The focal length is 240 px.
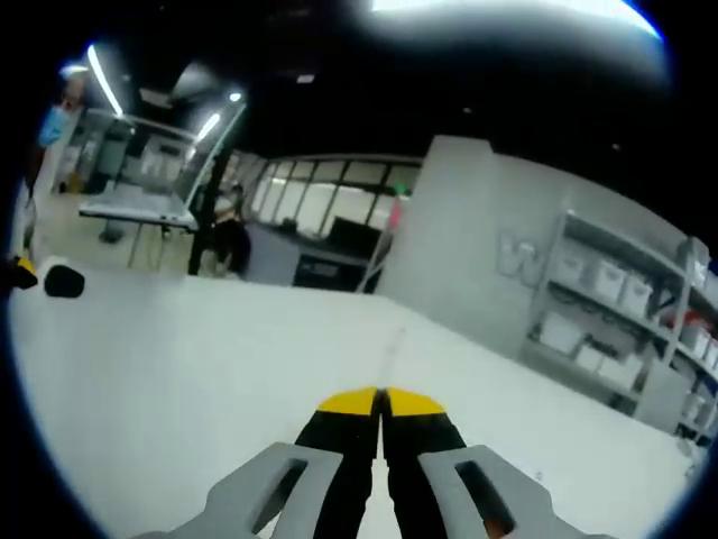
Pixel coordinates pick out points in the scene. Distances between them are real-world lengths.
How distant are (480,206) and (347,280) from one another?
5.596 feet

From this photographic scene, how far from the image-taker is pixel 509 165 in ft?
7.211

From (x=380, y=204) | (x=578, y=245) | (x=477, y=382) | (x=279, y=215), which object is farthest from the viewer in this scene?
(x=279, y=215)

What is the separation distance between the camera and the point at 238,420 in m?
0.173

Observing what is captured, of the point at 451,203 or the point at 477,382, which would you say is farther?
the point at 451,203

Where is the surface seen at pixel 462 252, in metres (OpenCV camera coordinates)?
(0.952, -0.293, 2.475)

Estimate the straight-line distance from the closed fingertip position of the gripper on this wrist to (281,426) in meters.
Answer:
0.159

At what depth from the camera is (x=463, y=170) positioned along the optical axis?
2446 mm

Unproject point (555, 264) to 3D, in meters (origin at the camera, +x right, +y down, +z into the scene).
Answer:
(1.528, -0.122, 1.592)

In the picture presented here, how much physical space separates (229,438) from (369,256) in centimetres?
273.7

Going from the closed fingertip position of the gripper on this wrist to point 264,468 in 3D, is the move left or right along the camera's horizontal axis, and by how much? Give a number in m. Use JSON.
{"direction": "left", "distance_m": 0.043}

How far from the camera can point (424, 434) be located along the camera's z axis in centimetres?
6.7

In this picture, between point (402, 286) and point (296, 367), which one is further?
point (402, 286)

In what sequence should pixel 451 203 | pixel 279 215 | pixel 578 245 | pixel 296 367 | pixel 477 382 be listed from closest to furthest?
pixel 296 367 → pixel 477 382 → pixel 578 245 → pixel 451 203 → pixel 279 215

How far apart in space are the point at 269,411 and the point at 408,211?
2.750 meters

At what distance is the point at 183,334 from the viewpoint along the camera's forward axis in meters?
0.244

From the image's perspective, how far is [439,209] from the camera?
2.585m

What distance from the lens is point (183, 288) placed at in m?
0.355

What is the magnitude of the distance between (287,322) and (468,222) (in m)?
2.442

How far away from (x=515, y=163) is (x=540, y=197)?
49.3 centimetres

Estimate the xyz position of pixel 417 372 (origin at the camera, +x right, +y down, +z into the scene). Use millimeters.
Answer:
(84, 188, 447)

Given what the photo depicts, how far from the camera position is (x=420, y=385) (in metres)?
0.391

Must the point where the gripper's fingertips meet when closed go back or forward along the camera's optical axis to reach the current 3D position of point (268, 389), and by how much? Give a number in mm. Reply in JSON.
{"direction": "forward", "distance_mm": 114}

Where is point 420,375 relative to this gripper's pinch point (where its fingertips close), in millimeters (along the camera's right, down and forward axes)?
(75, 133, 303)

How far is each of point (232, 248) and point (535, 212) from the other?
11.371ft

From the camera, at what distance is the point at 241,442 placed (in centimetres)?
15.0

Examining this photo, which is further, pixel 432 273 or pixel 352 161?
pixel 352 161
